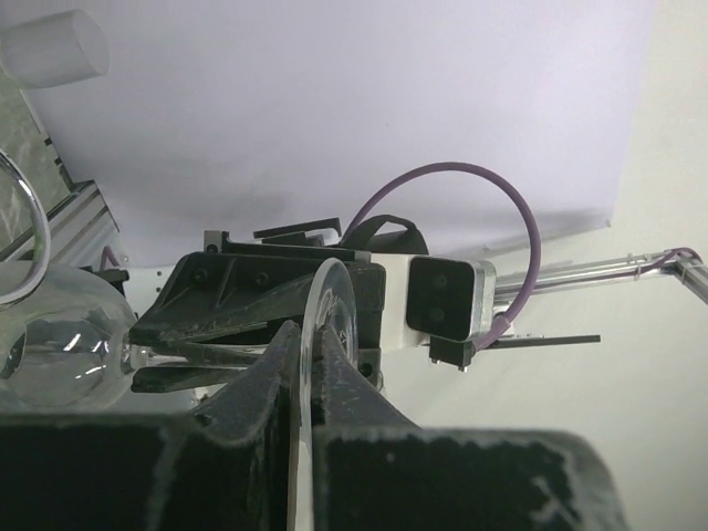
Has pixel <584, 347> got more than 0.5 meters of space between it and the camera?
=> yes
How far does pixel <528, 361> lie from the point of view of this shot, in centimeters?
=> It's 119.7 centimeters away.
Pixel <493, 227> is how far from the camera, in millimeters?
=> The camera is 858 millimeters from pixel <493, 227>.
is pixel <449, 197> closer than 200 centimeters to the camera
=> yes
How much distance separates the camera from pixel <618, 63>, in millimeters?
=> It's roughly 727 millimeters from the lens.
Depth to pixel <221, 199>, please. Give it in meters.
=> 0.762 meters or so.
